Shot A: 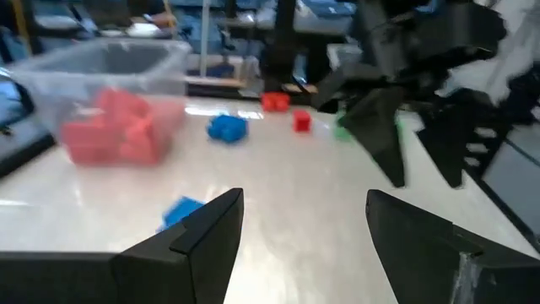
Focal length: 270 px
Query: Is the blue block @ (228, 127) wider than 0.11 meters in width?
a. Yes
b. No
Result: b
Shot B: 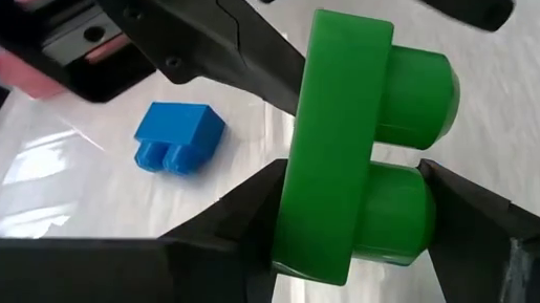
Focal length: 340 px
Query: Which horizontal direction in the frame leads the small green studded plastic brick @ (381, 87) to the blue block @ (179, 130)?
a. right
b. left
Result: b
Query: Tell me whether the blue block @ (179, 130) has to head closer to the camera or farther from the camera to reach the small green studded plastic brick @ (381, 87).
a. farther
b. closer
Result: b
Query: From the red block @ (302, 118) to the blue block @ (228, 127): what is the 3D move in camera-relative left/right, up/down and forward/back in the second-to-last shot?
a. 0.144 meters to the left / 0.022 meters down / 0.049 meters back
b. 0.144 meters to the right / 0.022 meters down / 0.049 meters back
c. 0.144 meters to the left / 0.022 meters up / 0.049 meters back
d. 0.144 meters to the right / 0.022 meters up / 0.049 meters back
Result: a
